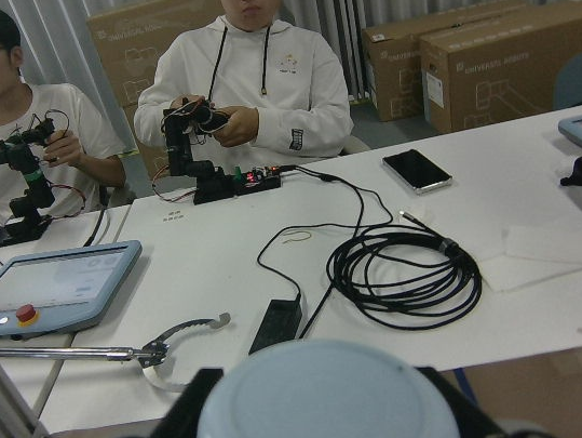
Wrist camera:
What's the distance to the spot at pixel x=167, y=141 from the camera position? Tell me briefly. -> Approximately 110.9 cm.
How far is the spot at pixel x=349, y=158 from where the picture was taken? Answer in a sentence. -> The depth is 113.1 cm.
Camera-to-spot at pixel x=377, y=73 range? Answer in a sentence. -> That's 283.5 cm.
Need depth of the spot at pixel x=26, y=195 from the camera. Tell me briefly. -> Close to 111.0 cm.
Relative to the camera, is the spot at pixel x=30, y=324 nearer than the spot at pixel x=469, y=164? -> Yes.
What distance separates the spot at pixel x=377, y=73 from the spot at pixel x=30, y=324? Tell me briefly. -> Around 244.3 cm.
